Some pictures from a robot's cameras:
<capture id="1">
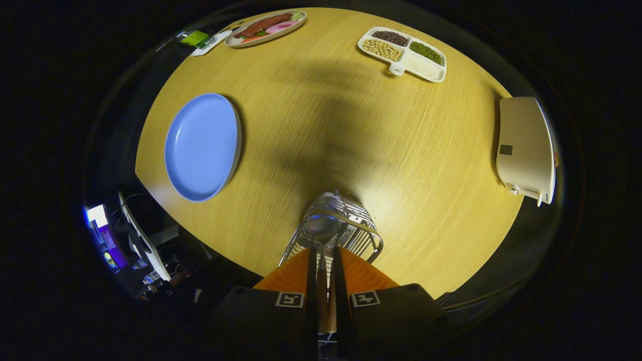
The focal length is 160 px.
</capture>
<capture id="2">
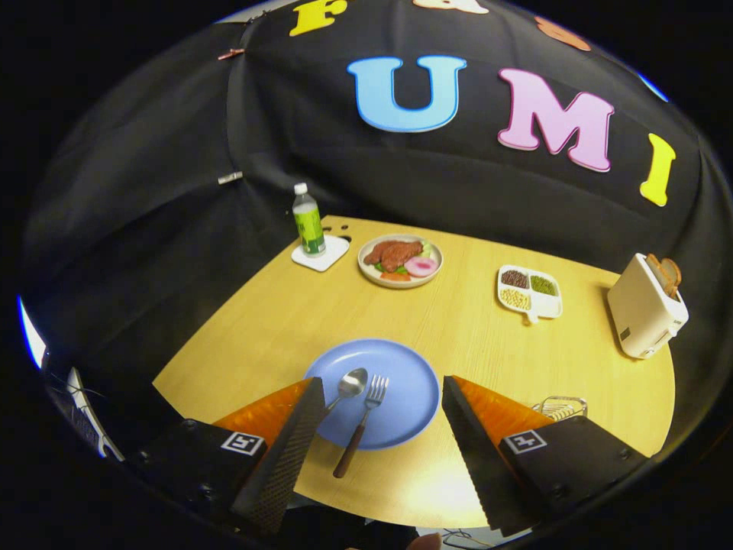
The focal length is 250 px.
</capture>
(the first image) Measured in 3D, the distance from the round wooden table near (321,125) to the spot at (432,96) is 18.8 cm.
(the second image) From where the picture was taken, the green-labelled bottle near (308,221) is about 58.6 cm away.
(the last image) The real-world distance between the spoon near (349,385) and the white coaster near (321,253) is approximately 41.7 cm.
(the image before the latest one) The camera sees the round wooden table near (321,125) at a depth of 20.7 cm.
